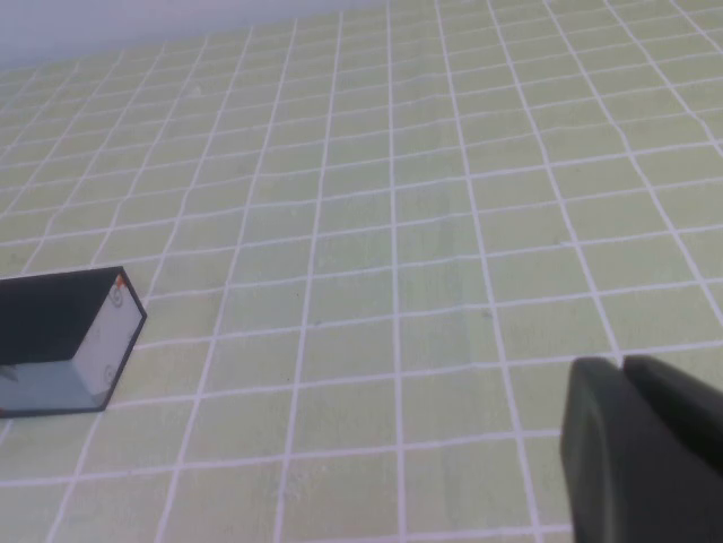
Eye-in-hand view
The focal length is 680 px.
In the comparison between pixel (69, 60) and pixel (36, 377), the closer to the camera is pixel (36, 377).
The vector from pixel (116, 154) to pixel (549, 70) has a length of 33.7 cm.
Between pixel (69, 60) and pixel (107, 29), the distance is 5.5 cm.
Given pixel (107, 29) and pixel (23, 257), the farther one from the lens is pixel (107, 29).
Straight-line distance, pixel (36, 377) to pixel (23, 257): 15.7 cm.
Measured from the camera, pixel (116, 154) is 54.2 cm away.
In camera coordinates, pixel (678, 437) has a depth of 9.0 cm.
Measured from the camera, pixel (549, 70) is 51.0 cm away.
